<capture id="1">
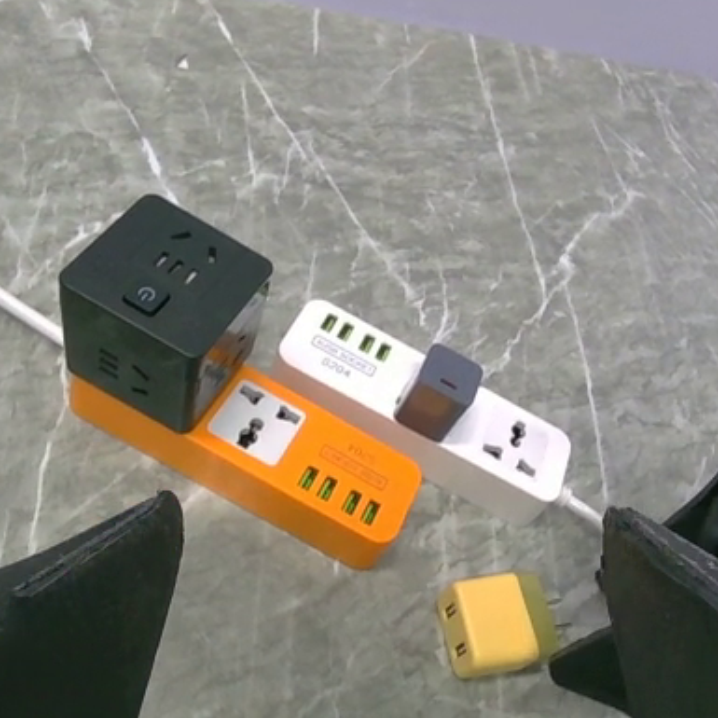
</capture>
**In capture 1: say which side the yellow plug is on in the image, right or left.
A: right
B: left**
A: right

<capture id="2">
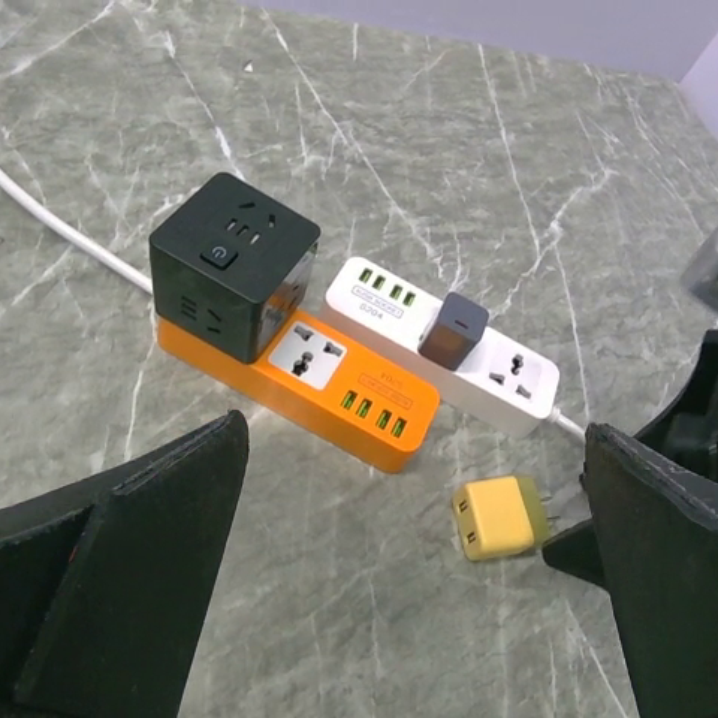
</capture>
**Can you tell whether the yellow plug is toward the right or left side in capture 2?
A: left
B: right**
B: right

